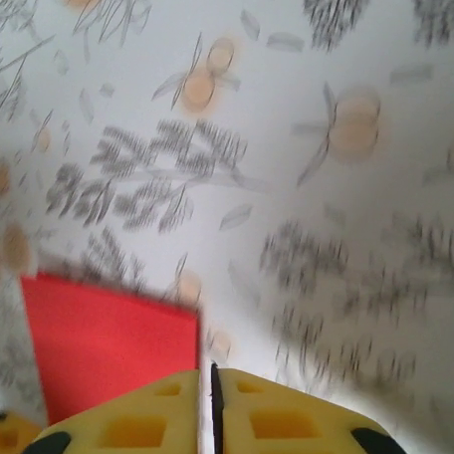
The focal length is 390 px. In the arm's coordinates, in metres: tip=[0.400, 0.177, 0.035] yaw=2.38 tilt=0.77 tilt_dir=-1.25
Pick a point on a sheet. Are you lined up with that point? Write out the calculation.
Sheet: pixel (106, 339)
Where the gripper would land, going straight down: (258, 357)
Error right in the picture: about -0.070 m
Error up in the picture: about -0.010 m (as if seen from straight overhead; perspective puts the point's pixel above the landing spot)
Picture right, in the arm's axes = (cos(yaw), sin(yaw)) = (cos(2.38), sin(2.38)) = (-0.724, 0.690)
Picture up, in the arm's axes = (-sin(yaw), cos(yaw)) = (-0.690, -0.724)
Move = error right * picture right + error up * picture up = -0.070 * (-0.724, 0.690) + (-0.010) * (-0.690, -0.724) = (0.058, -0.041) m
Goal = tip + move = (0.400, 0.177) + (0.058, -0.041) = (0.458, 0.136) m
Distance to move = sqrt(0.058^2 + (-0.041)^2) = 0.071 m
Lined up (within 0.02 m)? 0.071 >= 0.02, so no
